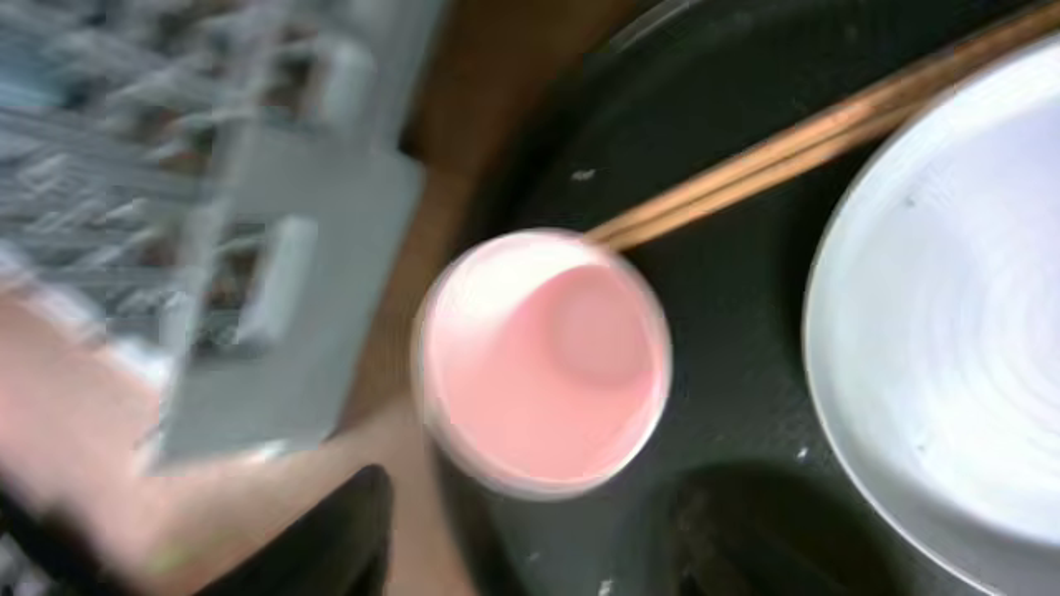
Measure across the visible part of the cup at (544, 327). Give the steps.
Physical size ≈ 8.0 cm
Opposite edges: (544, 230), (544, 495)
Apparent size = 495 - 230 = 265 px
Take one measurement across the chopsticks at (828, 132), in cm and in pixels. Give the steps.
Physical size ≈ 1.8 cm
Opposite edges: (819, 113), (840, 154)
Apparent size = sqrt((840 - 819)^2 + (154 - 113)^2) = 46 px
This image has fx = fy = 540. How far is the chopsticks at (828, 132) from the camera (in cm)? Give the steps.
Depth = focal length * physical size / apparent size = 540 * 1.8 / 46 = 21.1 cm
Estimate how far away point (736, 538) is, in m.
0.067
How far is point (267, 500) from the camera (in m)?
0.318
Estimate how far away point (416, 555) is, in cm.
28.2
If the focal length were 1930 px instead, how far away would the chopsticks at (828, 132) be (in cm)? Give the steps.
Depth = focal length * physical size / apparent size = 1930 * 1.8 / 46 = 75.5 cm
